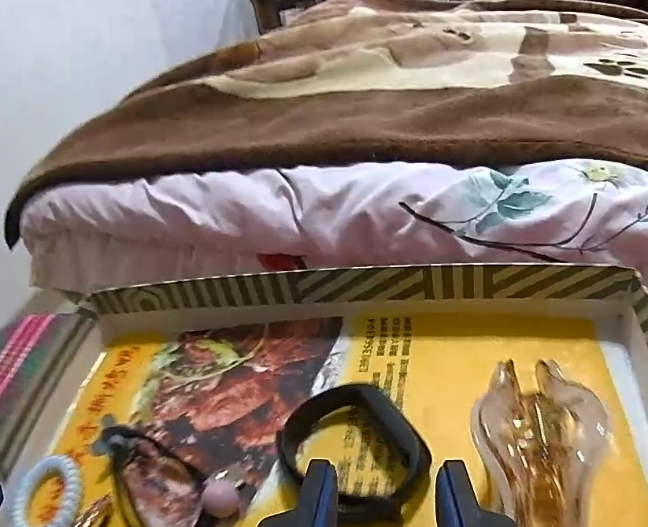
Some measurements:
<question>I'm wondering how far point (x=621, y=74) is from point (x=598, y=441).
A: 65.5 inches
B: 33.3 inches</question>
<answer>B: 33.3 inches</answer>
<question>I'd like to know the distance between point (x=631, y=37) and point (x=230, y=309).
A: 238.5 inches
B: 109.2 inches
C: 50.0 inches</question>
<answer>C: 50.0 inches</answer>
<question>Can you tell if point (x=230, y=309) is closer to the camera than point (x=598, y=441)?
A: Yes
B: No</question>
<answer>B: No</answer>
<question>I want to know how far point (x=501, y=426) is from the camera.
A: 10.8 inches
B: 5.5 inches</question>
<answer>B: 5.5 inches</answer>
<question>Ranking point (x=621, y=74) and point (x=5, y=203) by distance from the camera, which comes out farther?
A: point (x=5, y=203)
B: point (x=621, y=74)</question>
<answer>A: point (x=5, y=203)</answer>
